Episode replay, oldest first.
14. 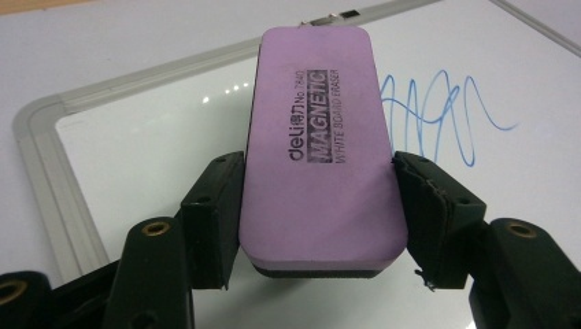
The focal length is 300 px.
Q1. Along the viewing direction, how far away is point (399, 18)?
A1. about 10.9 inches

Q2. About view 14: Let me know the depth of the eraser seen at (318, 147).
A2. about 3.6 inches

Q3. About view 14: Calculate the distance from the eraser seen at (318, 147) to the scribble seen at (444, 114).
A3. about 6.4 inches

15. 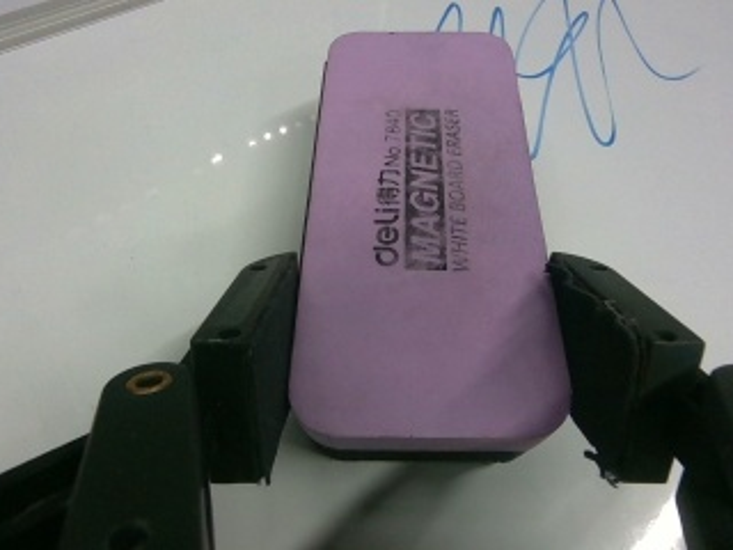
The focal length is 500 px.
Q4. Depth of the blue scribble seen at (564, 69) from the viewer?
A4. about 7.3 inches

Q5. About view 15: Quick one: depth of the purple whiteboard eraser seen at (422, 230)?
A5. about 3.6 inches

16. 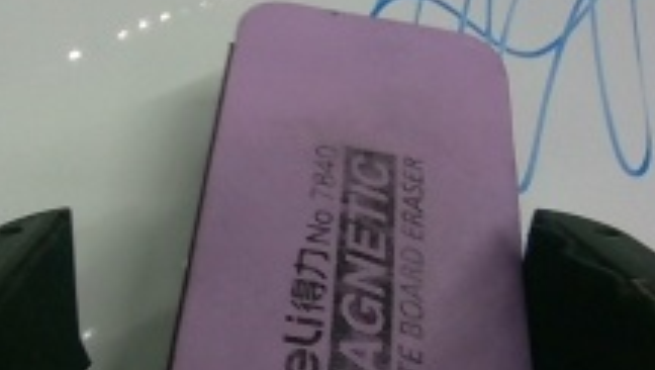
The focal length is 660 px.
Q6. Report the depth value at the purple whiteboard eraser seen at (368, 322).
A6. about 3.2 inches

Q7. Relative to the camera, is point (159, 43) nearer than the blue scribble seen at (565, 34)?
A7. yes

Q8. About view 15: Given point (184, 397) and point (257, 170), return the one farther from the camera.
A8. point (257, 170)

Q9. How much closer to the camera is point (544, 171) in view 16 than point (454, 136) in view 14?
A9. 1.9 inches

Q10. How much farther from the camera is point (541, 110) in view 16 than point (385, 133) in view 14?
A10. 2.7 inches

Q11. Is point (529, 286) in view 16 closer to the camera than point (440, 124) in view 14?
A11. yes

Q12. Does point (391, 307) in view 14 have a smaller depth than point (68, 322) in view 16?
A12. no

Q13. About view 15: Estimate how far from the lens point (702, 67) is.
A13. about 7.7 inches

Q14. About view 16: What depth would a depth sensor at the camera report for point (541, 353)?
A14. about 3.6 inches

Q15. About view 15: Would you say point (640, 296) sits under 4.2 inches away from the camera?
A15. yes

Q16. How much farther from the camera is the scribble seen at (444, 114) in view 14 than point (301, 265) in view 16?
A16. 5.1 inches

